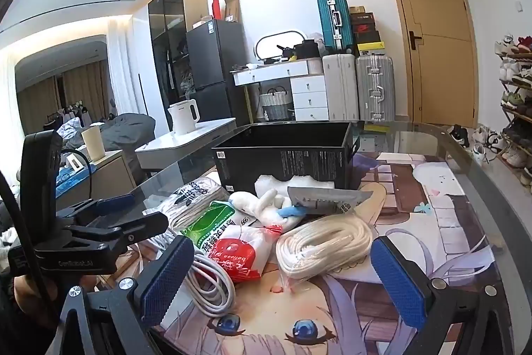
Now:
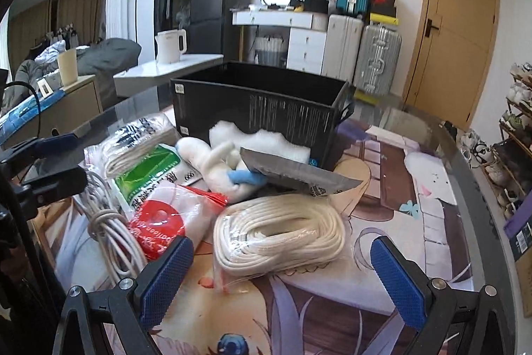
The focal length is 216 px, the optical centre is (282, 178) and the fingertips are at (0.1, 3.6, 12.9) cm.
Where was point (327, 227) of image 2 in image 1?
[357, 232]
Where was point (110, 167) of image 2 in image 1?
[174, 223]
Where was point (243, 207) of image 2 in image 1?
[294, 232]
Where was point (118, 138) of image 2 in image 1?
[174, 200]
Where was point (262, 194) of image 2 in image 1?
[305, 222]
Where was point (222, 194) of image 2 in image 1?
[277, 225]
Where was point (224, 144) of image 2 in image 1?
[269, 191]
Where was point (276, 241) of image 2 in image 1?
[322, 247]
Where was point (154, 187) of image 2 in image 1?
[218, 232]
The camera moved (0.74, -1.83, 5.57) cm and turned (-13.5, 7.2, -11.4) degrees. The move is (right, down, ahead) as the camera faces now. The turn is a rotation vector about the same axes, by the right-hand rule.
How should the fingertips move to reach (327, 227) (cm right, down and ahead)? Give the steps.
Match in image 1: (357, 232)
Lens distortion: too large to triangulate
Depth: about 13.5 cm
Right of the camera = (x - centre x) * depth / focal length = (327 - 282) * 13.5 / 216 = 2.8 cm
Down from the camera = (y - centre y) * depth / focal length = (227 - 178) * 13.5 / 216 = 3.1 cm
Offset = (right, down, depth) - fingertips = (2.8, 3.1, 13.5) - (0.1, 3.6, 12.9) = (2.7, -0.5, 0.6) cm
If I closed now, would that point be between the fingertips? maybe
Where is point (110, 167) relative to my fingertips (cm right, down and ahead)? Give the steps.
Match in image 1: (174, 223)
Lens distortion: too large to triangulate
Depth: about 16.4 cm
Right of the camera: about -17.2 cm
Down from the camera: about -1.1 cm
Offset = (right, down, depth) - fingertips = (-17.2, -1.1, 16.4) - (0.1, 3.6, 12.9) = (-17.3, -4.7, 3.5) cm
If I closed now, would that point be between the fingertips? no
